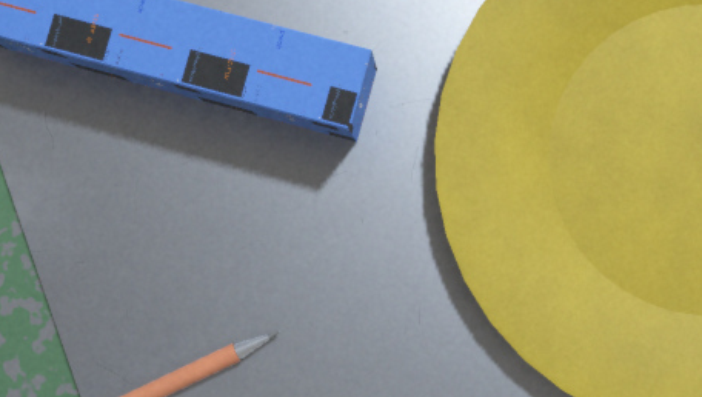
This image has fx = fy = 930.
Operator: If I'm looking through this camera, how far away is the spot at pixel (576,383) (centimeters)? Reply in plain English.
Robot: Roughly 42.2 centimeters.
Operator: Depth of the pen at (156,390) from the viewer (centimeters)? Reply in plain English.
Robot: I'd estimate 44.5 centimeters.
Operator: Based on this photo, what's the distance between the box at (159,42) and the pen at (156,390) (centimeters)? Reply in plain English.
Robot: It comes to 16.4 centimeters.
Operator: Estimate the camera's range to the box at (159,42). In centimeters, please. Reply in plain English.
Robot: I'd say 41.9 centimeters.
Operator: how far apart the spot at pixel (66,60) and the spot at pixel (162,151)
In centimeters, please. Reply in plain English.
Robot: roughly 6.2 centimeters
Operator: please estimate depth for the spot at pixel (613,142)
In centimeters, please. Reply in plain English.
Robot: Its depth is about 43.9 centimeters.
Operator: Checking: how far is the spot at pixel (162,151) from my camera right now (centimeters)? Reply in plain English.
Robot: I'd estimate 46.2 centimeters.
